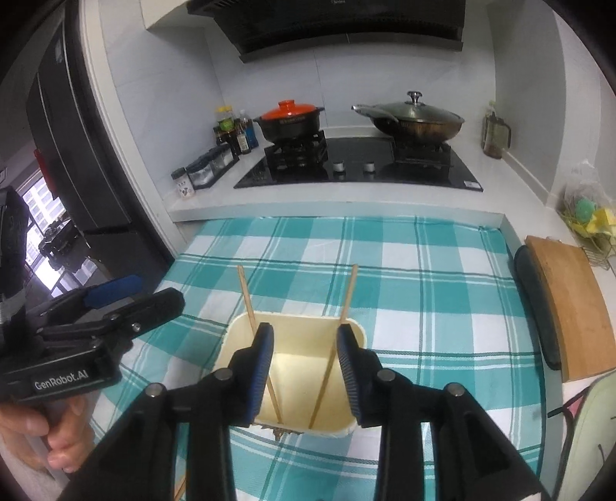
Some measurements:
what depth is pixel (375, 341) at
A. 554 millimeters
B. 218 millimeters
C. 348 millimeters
C. 348 millimeters
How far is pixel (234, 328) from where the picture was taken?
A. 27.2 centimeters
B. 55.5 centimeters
A. 27.2 centimeters
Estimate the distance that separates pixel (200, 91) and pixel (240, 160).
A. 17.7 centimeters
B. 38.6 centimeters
B. 38.6 centimeters
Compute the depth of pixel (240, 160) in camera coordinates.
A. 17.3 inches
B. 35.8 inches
B. 35.8 inches
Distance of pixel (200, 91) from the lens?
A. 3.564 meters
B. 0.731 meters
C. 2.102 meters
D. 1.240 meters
B. 0.731 meters
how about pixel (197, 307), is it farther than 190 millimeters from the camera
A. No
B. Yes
B. Yes
